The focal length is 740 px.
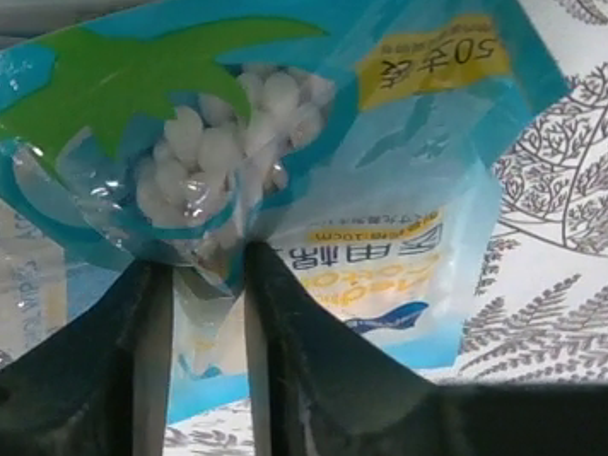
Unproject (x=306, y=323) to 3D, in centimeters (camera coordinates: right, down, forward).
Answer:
(0.0, 1.3, 10.1)

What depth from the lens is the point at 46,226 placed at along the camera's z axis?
11.4 cm

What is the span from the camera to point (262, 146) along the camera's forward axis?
0.365 feet

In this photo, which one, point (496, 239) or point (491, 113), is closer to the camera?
point (491, 113)

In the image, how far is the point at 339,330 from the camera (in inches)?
3.93

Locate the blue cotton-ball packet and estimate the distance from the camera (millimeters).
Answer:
(234, 132), 108 millimeters

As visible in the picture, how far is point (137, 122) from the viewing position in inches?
4.09

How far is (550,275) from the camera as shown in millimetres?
211

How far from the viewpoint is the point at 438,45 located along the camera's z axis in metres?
0.108

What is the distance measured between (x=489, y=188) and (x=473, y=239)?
0.019m

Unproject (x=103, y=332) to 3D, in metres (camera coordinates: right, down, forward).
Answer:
(-0.026, 0.013, 0.095)

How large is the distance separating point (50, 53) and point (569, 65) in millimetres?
90

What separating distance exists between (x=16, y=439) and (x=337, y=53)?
75mm

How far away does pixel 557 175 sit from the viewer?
0.543ft

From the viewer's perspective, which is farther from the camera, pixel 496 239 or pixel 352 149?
pixel 496 239

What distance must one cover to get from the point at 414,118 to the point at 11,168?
61 millimetres

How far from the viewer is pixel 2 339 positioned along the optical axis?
0.498 ft
